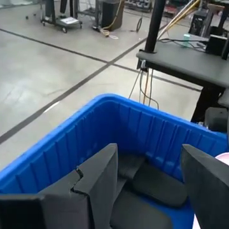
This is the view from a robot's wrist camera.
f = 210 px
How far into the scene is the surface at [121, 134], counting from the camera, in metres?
0.6 m
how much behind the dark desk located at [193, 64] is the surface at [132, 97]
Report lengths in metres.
1.7 m
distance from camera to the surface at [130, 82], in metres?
3.0 m
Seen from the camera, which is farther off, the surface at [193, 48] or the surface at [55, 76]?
The surface at [55, 76]
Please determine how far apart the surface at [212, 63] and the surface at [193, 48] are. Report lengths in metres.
0.2 m
